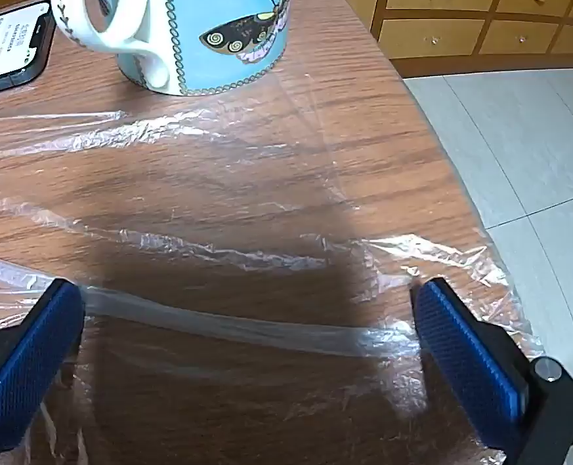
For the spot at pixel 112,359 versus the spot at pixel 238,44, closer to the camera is the spot at pixel 112,359.
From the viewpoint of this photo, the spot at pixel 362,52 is 19.8 centimetres away.
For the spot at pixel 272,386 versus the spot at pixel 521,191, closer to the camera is the spot at pixel 272,386.
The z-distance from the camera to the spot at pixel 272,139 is 16.5 centimetres.
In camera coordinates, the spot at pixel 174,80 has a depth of 16.5 centimetres.
